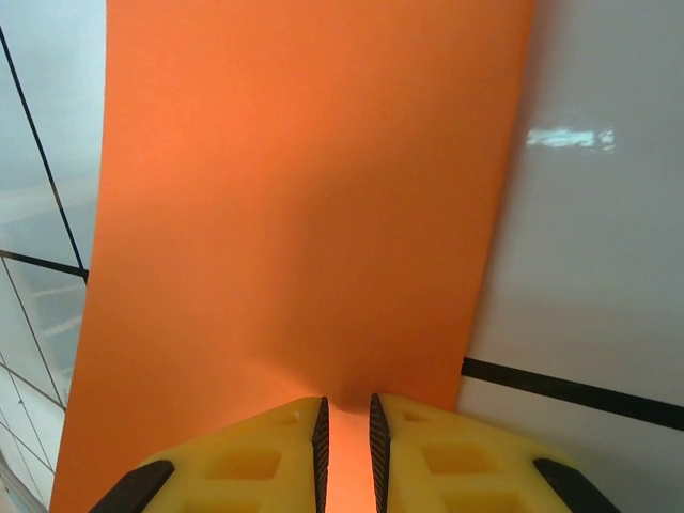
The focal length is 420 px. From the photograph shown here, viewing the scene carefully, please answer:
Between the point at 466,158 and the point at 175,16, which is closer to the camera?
the point at 466,158

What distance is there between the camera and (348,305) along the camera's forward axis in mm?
87

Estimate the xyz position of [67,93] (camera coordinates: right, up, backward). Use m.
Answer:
(-0.083, 0.051, -0.127)

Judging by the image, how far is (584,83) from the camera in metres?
0.05

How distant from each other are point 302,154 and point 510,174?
38 mm

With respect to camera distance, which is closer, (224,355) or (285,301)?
(285,301)

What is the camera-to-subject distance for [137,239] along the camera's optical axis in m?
0.12

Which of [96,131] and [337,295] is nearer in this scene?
[337,295]

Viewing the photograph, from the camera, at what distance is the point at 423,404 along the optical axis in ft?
0.27

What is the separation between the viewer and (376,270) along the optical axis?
0.262 ft

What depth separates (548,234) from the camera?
0.06m

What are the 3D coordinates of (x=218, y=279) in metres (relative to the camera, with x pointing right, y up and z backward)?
(-0.032, -0.005, -0.108)

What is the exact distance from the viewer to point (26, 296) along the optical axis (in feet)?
0.74

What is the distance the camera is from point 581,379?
0.213ft

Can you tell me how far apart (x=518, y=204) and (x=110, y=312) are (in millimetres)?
134

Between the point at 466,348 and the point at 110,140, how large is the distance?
105mm

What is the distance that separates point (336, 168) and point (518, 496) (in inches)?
2.31

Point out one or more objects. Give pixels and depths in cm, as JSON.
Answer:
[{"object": "paper", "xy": [299, 192], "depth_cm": 8.4}]
